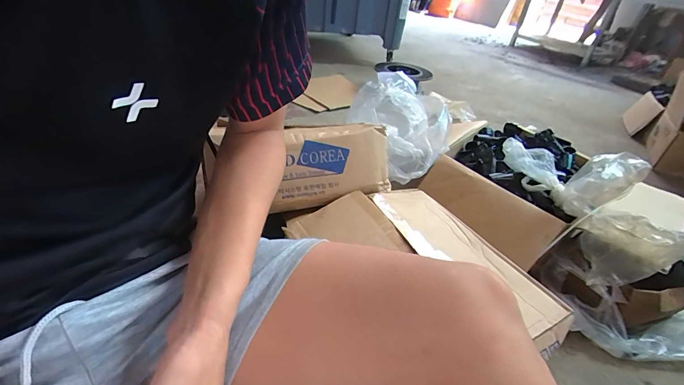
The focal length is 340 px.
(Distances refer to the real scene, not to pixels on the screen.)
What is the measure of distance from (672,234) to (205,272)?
575mm

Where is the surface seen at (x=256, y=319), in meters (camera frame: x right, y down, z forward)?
(-0.084, 0.125, 0.332)

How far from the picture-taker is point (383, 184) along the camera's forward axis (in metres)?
0.619

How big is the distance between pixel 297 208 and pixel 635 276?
1.696ft

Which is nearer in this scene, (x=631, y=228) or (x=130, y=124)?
(x=130, y=124)

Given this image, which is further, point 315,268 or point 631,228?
point 631,228

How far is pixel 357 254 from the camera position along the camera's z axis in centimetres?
35.9

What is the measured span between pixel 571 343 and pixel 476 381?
14.57 inches

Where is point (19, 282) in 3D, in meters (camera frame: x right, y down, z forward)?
(-0.242, 0.068, 0.254)

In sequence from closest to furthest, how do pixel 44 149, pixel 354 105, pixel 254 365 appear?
pixel 44 149 → pixel 254 365 → pixel 354 105

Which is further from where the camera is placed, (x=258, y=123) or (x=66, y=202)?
(x=258, y=123)

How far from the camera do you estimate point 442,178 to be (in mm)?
746

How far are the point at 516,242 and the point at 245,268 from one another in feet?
1.648

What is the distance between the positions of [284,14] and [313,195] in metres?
0.332

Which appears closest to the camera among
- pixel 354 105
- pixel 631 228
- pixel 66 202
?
pixel 66 202

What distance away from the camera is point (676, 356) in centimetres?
52.3

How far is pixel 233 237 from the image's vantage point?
0.314m

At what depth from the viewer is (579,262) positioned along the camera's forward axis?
57.8cm

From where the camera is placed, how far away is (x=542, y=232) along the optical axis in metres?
0.577

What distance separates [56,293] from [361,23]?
5.743 ft

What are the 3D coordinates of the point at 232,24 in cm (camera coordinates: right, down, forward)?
(-7.2, -11.1, 22.5)

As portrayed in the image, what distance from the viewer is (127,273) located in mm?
306

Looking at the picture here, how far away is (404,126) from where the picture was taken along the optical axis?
935mm
